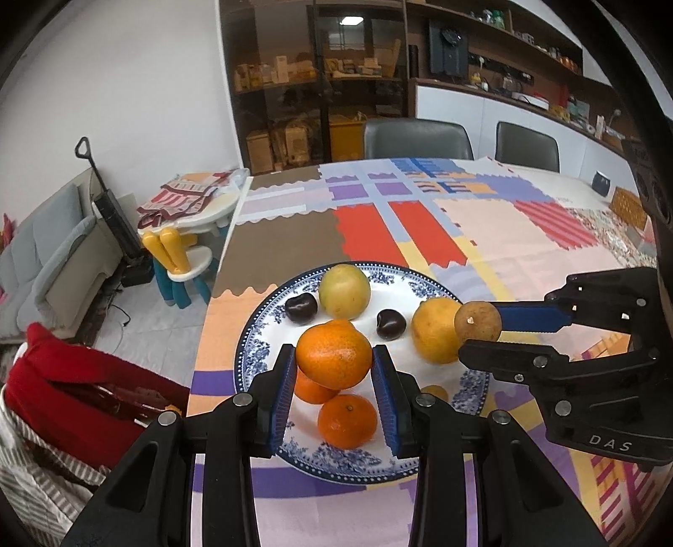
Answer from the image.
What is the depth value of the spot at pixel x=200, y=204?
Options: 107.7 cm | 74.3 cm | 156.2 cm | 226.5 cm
107.7 cm
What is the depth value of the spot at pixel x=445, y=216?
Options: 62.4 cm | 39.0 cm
39.0 cm
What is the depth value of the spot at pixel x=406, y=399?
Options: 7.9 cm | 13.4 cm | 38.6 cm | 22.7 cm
7.9 cm
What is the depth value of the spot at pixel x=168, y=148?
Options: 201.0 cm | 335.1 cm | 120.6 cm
120.6 cm
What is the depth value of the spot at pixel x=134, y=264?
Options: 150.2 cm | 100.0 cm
150.2 cm
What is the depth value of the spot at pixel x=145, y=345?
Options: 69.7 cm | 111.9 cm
111.9 cm
